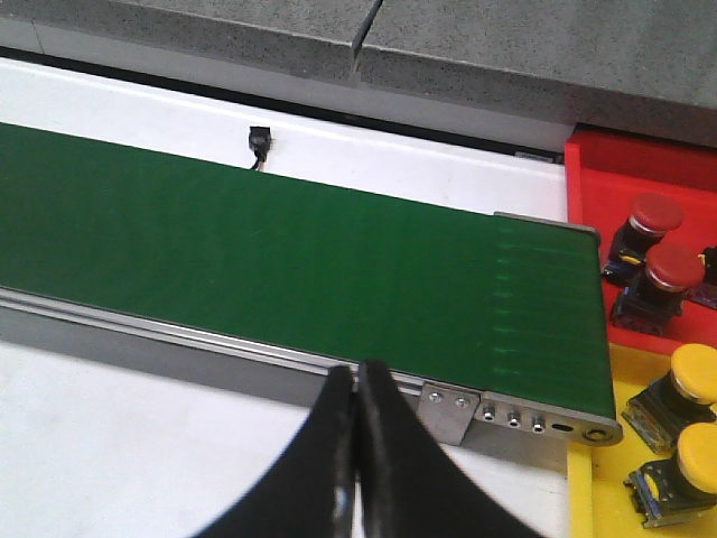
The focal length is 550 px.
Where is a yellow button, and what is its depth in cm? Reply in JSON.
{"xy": [698, 437], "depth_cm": 29.9}
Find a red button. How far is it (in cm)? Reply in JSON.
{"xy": [655, 212], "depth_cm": 41.4}
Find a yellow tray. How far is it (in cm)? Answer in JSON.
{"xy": [603, 512], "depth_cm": 34.5}
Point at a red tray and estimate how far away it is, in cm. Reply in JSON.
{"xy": [611, 167], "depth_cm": 55.8}
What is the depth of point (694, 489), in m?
0.302
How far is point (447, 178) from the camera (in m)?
0.545
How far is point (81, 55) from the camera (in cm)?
61.8
